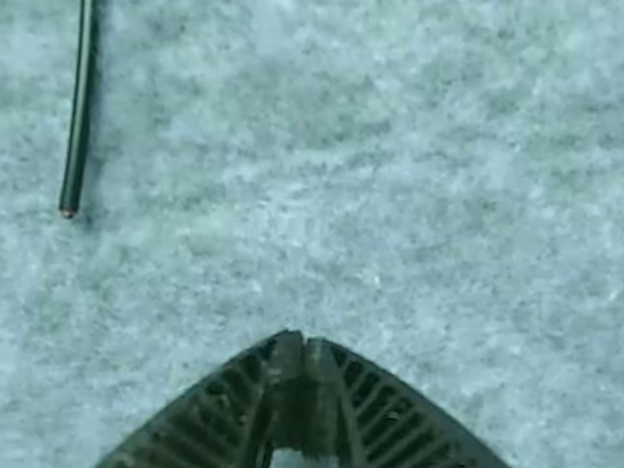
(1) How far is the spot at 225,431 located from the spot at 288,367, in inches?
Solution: 0.6 inches.
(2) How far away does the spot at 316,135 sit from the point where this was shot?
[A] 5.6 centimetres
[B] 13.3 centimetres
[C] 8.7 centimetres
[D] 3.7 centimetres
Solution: B
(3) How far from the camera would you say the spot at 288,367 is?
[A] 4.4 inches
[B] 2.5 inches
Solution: A
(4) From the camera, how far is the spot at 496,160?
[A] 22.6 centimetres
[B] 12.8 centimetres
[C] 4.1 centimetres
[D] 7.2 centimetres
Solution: B
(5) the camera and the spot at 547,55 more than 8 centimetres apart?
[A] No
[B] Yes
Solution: B
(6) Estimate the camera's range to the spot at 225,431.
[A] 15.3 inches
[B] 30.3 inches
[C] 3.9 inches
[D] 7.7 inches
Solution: C
